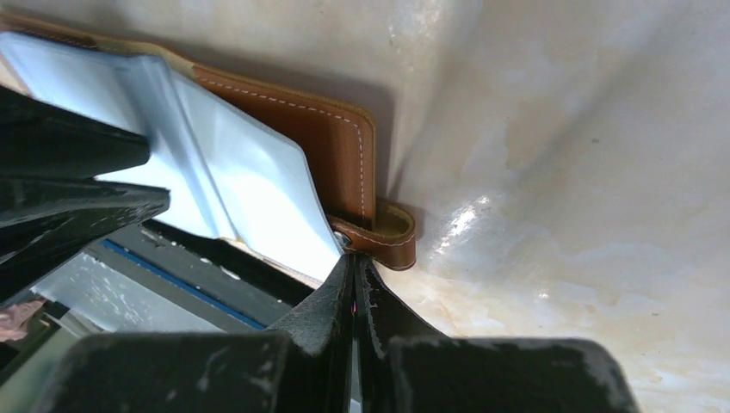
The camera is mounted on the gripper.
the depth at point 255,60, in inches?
4.3
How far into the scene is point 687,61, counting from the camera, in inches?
2.7
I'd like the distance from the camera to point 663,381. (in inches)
5.6
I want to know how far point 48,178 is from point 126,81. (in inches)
1.7
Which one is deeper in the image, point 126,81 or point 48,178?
point 126,81
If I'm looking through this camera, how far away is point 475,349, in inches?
1.3
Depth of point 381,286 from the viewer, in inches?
4.2
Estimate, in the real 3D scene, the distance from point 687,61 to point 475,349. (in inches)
2.9
